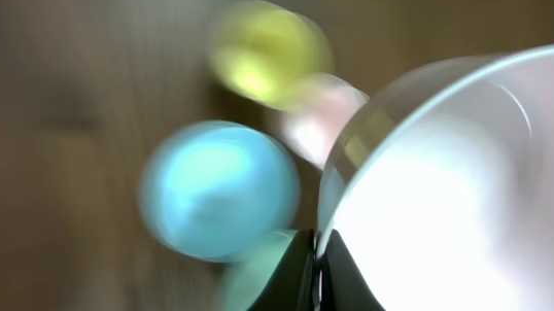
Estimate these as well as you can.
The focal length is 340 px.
Am I right that the blue bowl is wider than 0.1 m?
Yes.

Camera-to-blue bowl range in m? Number only.
0.331

